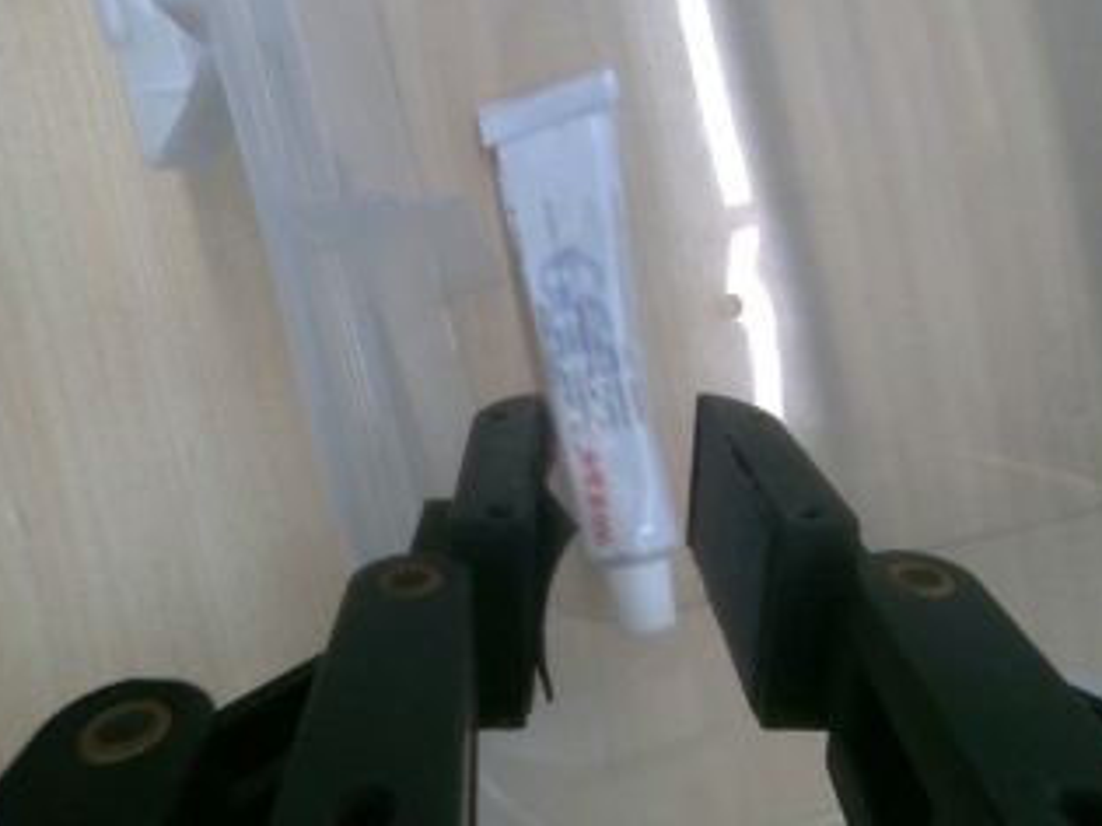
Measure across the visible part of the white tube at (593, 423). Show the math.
True size ~ 12.5 cm
Opposite edges: (547, 93), (620, 616)
Size in the image = sqrt((620 - 547)**2 + (616 - 93)**2) = 528 px
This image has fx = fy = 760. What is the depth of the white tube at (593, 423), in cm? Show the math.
Distance = focal length * true size / size in the image = 760 * 12.5 / 528 = 18.0 cm
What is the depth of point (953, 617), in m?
0.063
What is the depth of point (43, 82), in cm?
18.9
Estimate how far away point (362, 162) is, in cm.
18.9
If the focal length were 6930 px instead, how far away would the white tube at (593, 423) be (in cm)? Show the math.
Distance = focal length * true size / size in the image = 6930 * 12.5 / 528 = 164.1 cm
